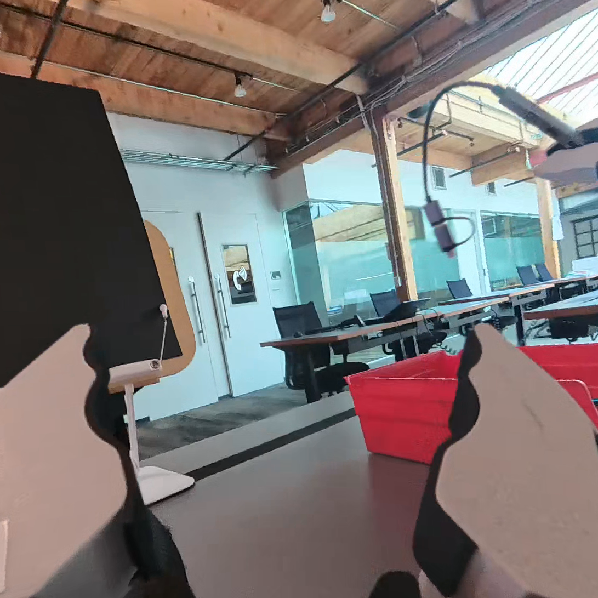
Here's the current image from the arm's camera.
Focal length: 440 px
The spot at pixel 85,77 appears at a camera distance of four hundred twenty-eight centimetres.
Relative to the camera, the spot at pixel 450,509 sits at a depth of seven centimetres.
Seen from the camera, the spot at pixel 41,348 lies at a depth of forty-nine centimetres.
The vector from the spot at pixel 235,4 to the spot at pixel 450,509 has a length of four hundred fifty centimetres.
